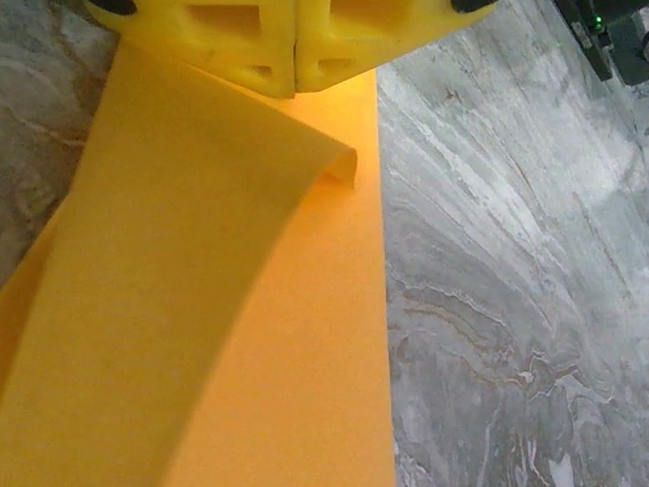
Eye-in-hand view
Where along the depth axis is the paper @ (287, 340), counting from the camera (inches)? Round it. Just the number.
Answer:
3
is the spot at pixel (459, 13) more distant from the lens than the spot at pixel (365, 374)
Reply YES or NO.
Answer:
NO
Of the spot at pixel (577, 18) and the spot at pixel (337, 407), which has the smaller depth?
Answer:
spot at pixel (337, 407)
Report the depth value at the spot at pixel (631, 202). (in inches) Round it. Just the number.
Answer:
18
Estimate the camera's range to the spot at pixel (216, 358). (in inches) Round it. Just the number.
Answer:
3
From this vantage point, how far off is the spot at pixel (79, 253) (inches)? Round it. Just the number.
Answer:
2
